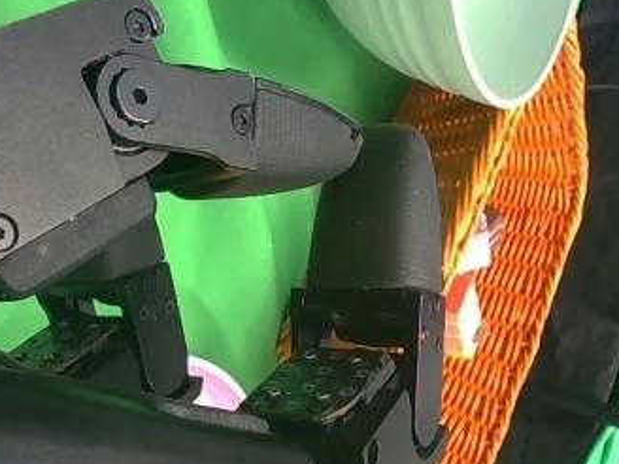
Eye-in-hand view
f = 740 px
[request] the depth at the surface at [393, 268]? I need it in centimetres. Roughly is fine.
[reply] 16 centimetres
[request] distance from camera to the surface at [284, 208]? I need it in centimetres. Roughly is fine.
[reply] 35 centimetres
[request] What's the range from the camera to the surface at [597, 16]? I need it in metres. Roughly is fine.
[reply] 1.12 metres
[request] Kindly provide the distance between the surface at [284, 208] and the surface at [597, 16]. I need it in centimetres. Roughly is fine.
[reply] 94 centimetres
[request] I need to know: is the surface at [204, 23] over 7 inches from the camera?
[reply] Yes
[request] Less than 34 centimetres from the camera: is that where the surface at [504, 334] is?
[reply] No
